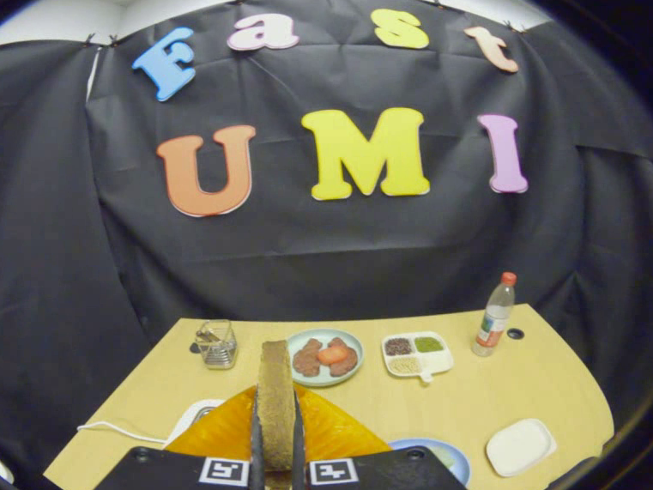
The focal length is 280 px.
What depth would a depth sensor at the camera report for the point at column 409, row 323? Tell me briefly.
Maybe 73.7 cm.
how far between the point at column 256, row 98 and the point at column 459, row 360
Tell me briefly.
roughly 99.3 cm
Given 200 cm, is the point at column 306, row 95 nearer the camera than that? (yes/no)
Yes
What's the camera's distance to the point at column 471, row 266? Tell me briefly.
Roughly 85.6 cm.
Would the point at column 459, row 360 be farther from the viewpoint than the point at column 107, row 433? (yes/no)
Yes
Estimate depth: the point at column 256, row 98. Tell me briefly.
The depth is 71.6 cm.
